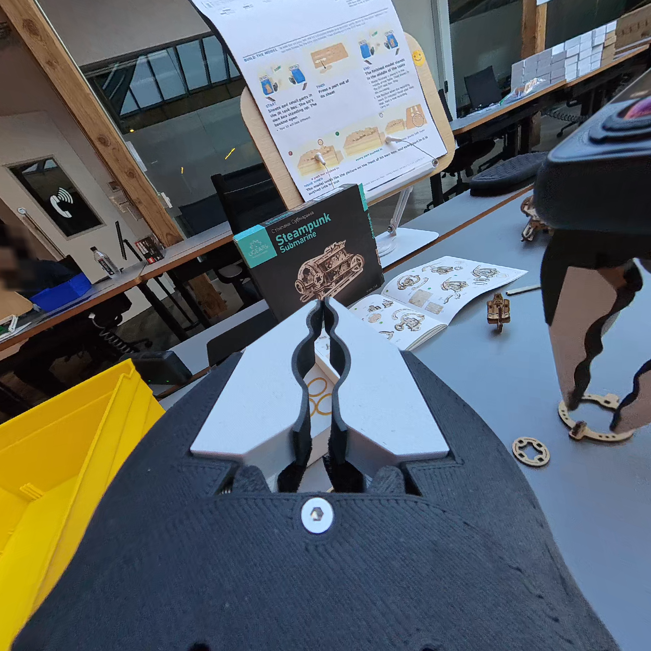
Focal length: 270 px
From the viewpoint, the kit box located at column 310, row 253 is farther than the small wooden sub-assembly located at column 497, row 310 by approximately 89 mm.
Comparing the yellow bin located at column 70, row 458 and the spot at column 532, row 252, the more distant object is the spot at column 532, row 252.
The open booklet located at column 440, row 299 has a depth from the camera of 366 mm.
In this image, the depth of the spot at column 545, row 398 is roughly 228 mm.
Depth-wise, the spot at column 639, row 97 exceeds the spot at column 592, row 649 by 45 mm.
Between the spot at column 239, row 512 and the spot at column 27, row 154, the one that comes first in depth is the spot at column 239, row 512.
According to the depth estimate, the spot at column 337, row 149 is 446 mm from the camera.
